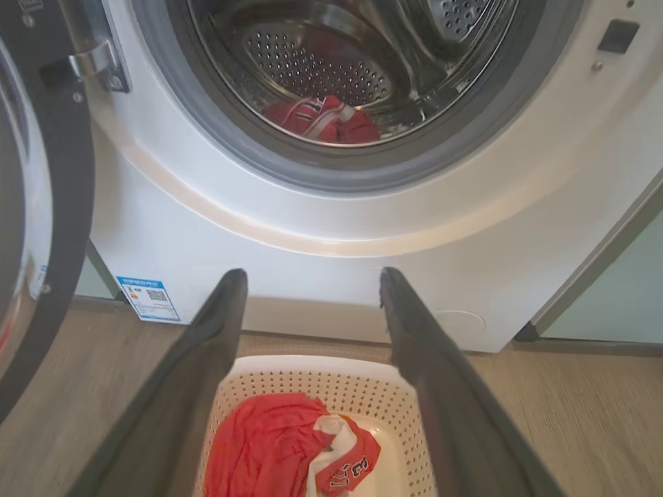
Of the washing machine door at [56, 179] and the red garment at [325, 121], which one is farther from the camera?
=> red garment
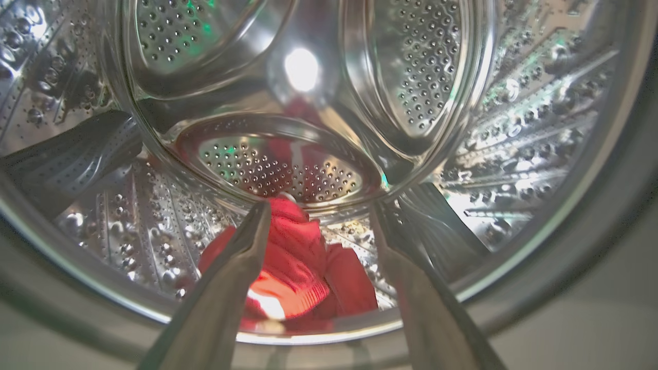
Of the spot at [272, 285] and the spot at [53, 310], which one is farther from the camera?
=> spot at [272, 285]
